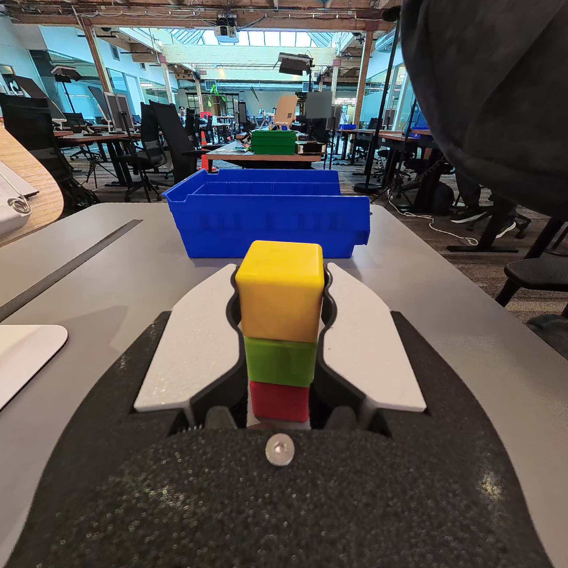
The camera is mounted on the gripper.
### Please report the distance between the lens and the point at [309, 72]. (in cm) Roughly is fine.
About 217 centimeters

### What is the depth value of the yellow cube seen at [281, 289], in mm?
About 109 millimeters

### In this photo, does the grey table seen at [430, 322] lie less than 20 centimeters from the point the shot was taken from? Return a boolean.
False

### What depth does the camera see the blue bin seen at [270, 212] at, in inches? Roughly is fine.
About 13 inches

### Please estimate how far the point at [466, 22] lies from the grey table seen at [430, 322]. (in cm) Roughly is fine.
About 28 centimeters

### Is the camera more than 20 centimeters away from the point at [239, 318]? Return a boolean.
False

